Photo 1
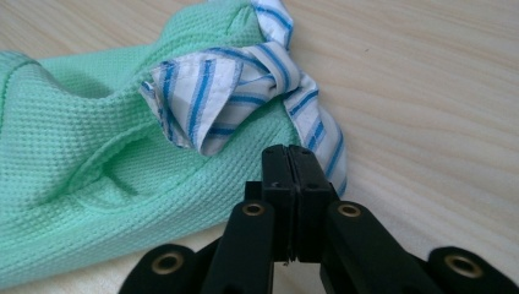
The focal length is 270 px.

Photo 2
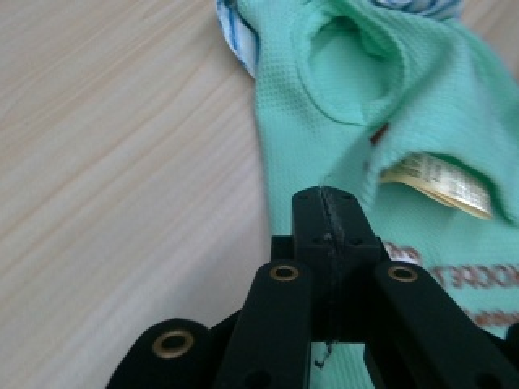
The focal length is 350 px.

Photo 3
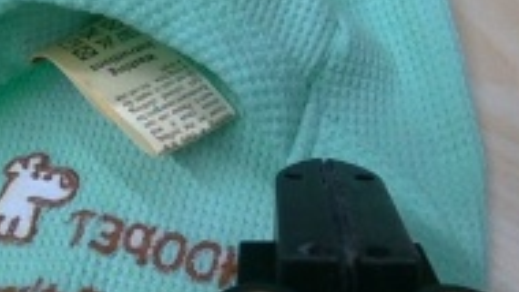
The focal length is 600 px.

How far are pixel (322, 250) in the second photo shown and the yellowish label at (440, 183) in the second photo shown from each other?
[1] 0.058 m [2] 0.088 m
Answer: 2
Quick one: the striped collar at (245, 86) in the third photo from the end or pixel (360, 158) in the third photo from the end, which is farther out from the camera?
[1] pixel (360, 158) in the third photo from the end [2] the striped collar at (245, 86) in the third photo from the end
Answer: 1
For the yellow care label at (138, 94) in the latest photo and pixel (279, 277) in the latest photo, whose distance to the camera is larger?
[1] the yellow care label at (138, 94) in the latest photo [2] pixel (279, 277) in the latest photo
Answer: 1
